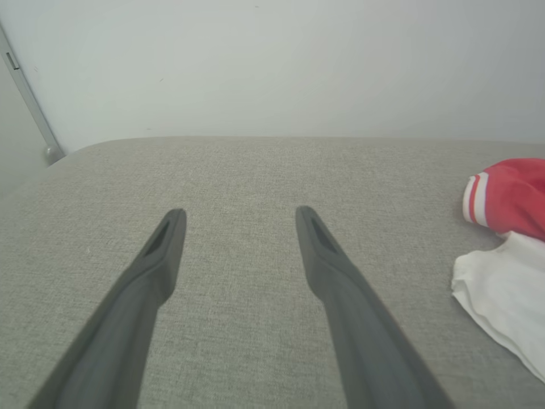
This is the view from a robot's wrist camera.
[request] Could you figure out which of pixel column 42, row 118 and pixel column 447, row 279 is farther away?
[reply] pixel column 42, row 118
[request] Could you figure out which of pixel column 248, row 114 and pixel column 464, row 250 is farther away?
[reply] pixel column 248, row 114
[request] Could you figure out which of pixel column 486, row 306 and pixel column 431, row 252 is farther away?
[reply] pixel column 431, row 252
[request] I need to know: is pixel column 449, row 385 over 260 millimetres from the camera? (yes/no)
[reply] No
